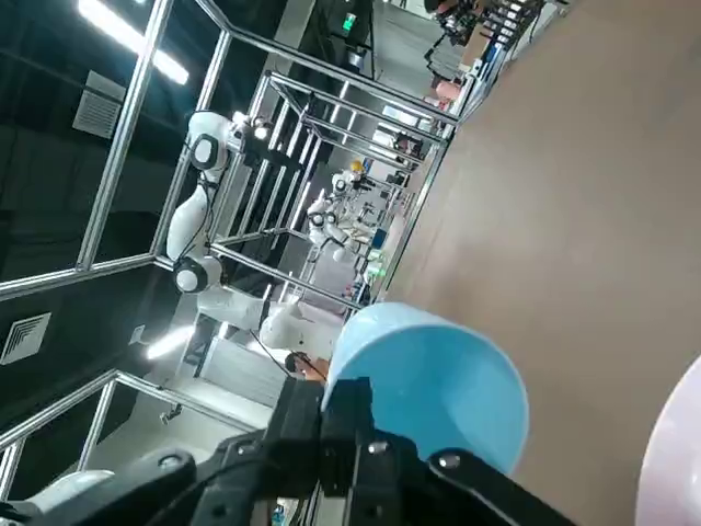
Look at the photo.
[request] I'm trying to figure out if the spot at pixel [420, 483] or the spot at pixel [376, 34] is closer to the camera. Which?
[reply] The spot at pixel [420, 483]
[request] I'm trying to figure out if the spot at pixel [223, 304] or the spot at pixel [115, 224] is closer to the camera. Which?
[reply] The spot at pixel [223, 304]
[request] I'm trying to figure out if the spot at pixel [573, 105] or the spot at pixel [428, 376] is closer to the camera. Which?
[reply] The spot at pixel [428, 376]
